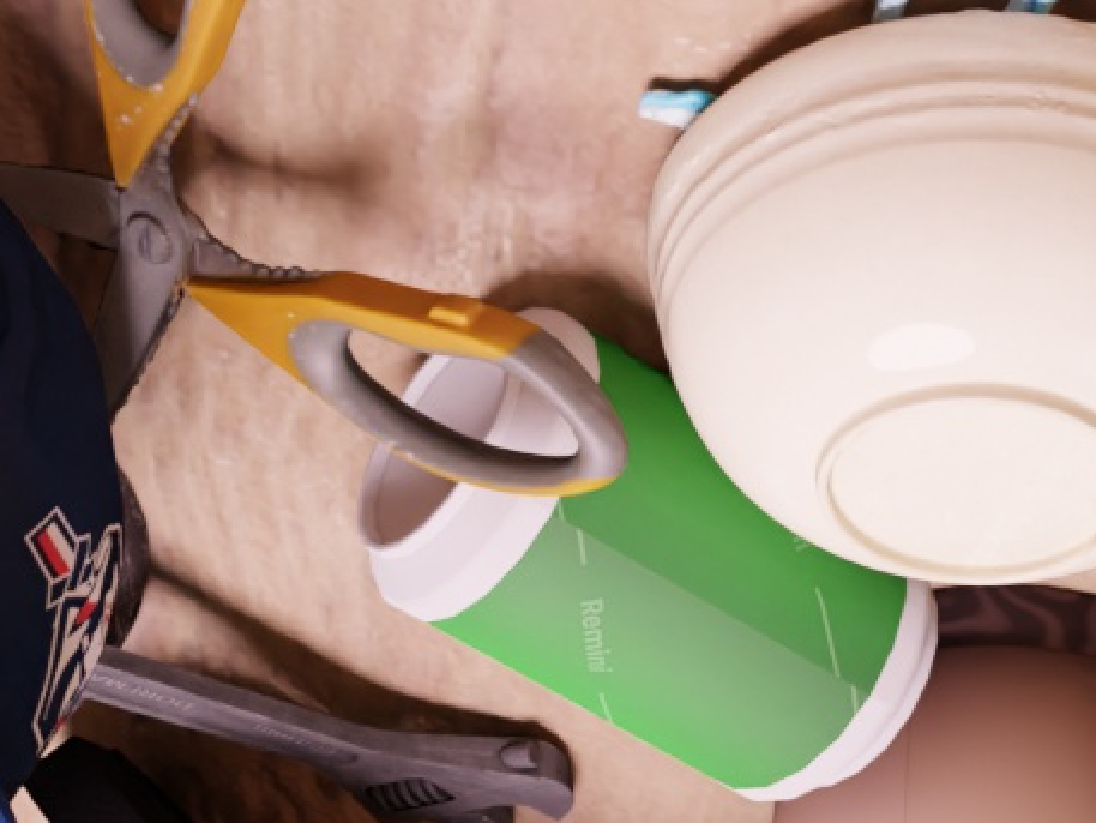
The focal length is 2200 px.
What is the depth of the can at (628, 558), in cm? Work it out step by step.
Opposite edges: (401, 398), (927, 682)
Real size ≈ 15.8 cm
Size in pixels = √((927 − 401)² + (682 − 398)²) = 598 px
Depth = focal length × real size / size in pixels = 2200 × 15.8 / 598 = 58.1 cm
